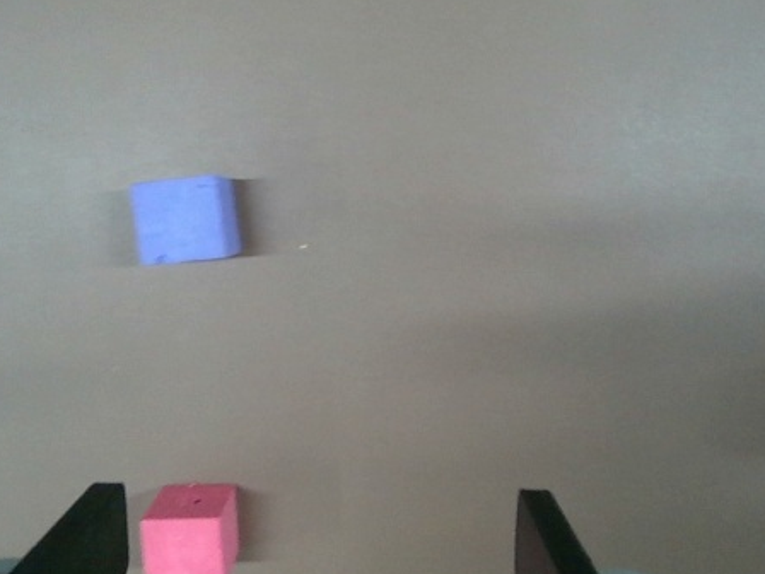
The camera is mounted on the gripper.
Input: Judging by the picture, is the gripper right of the pinkish-red cube @ (188, 535) or left of it?
1: left
2: right
Output: 2
Input: Along the image's horizontal axis, which side of the purple-blue cube @ (181, 221) do the jaws fall on?
1: left
2: right
Output: 2
Input: Will the fingertips go beyond the purple-blue cube @ (181, 221) if the gripper is pushed forward 19 inches?
1: No
2: Yes
Output: 2
Input: Relative to where the purple-blue cube @ (181, 221) is in the frame, is the pinkish-red cube @ (188, 535) up or down?
1: up
2: down
Output: 2
